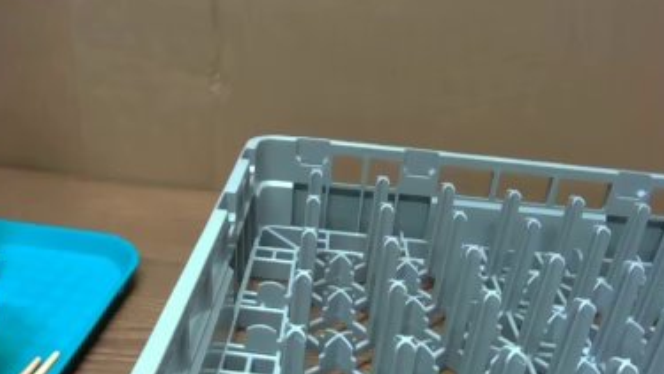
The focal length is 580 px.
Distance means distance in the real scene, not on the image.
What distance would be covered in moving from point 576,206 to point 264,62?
0.318 m

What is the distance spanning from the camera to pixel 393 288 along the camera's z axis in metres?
0.317

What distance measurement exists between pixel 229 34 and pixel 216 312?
0.331 metres

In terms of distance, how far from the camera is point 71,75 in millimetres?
596

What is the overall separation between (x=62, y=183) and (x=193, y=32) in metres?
0.220

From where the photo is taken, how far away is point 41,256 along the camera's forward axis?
47.0cm

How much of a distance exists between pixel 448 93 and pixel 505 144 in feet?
0.264

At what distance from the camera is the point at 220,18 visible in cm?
56.6

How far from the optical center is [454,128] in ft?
1.946

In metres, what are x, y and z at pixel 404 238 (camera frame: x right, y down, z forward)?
(0.064, 0.046, 0.512)

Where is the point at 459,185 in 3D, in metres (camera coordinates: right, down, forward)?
(0.124, -0.001, 0.567)

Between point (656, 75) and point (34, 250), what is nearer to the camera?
point (34, 250)

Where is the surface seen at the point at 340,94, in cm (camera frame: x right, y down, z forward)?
(0.9, -9.2, 58.8)

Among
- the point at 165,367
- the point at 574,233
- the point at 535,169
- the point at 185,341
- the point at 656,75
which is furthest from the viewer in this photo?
the point at 656,75

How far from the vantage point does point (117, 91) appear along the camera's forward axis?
60.0 cm

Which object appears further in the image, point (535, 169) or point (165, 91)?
point (165, 91)

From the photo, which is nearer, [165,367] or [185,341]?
[165,367]

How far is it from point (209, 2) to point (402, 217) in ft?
0.908

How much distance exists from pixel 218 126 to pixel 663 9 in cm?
43.8

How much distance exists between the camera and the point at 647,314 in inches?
17.28

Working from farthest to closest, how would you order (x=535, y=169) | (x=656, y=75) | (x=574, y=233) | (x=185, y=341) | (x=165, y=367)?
(x=656, y=75)
(x=535, y=169)
(x=574, y=233)
(x=185, y=341)
(x=165, y=367)

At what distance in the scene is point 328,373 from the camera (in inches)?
14.31

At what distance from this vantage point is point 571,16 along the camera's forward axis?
0.549 metres
